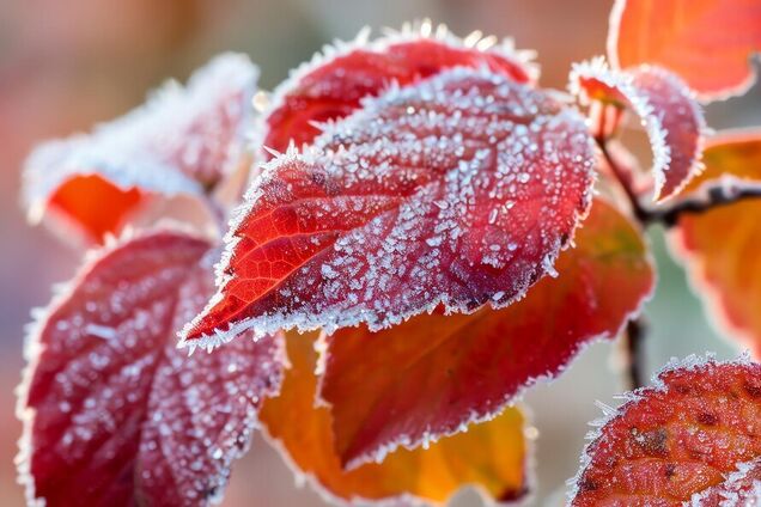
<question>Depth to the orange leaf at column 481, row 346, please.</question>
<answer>Depth: 6.8 in.</answer>
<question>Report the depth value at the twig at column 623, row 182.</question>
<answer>I'd estimate 8.0 in.</answer>
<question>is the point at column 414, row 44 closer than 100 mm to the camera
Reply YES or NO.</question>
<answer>NO</answer>
